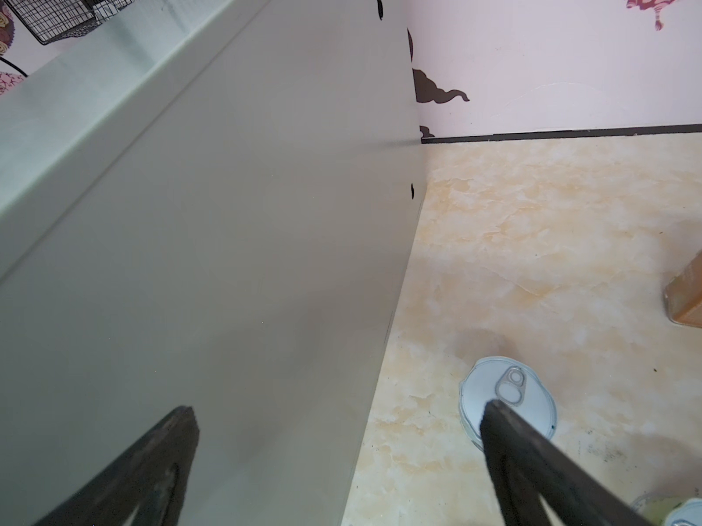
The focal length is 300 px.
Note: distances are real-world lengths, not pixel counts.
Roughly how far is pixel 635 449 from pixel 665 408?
0.05 meters

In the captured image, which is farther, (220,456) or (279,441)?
(279,441)

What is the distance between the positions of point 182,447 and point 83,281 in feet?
0.18

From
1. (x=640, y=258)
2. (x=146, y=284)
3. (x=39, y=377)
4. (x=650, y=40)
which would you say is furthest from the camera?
(x=650, y=40)

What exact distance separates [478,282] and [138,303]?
14.88 inches

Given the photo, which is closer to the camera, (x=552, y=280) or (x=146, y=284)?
(x=146, y=284)

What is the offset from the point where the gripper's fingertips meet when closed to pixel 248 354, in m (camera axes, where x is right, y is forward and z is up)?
(-0.049, 0.059, 0.001)

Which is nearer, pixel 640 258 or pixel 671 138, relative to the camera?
pixel 640 258

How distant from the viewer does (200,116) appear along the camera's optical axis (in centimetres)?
11.3

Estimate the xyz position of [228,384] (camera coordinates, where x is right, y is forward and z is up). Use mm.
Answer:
(-61, 146, -56)

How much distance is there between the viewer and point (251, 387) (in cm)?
16.1

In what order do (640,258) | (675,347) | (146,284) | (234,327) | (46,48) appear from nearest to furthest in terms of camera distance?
1. (146,284)
2. (234,327)
3. (675,347)
4. (640,258)
5. (46,48)

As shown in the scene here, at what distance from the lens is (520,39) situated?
43.7 cm

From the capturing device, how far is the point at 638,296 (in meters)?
0.34

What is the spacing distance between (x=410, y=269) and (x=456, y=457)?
214 mm

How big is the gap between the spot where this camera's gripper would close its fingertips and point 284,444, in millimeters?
126

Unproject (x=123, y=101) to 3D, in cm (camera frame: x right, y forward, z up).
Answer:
(-7.3, 8.9, 4.9)

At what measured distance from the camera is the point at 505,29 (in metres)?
0.43

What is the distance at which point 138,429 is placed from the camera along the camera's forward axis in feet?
0.35

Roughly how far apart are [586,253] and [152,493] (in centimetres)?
45.6

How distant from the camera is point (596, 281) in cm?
35.4

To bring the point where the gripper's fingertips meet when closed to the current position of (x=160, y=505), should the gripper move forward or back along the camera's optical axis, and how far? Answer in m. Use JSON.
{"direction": "back", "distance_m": 0.017}

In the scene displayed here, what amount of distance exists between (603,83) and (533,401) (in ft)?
1.51

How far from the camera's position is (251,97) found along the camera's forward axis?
5.24 inches

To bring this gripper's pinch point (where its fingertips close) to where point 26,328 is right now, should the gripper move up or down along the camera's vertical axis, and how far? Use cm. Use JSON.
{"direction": "up", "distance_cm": 2.9}

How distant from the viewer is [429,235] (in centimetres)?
45.4

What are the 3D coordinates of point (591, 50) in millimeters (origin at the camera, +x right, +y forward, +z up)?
(342, 422, 283)
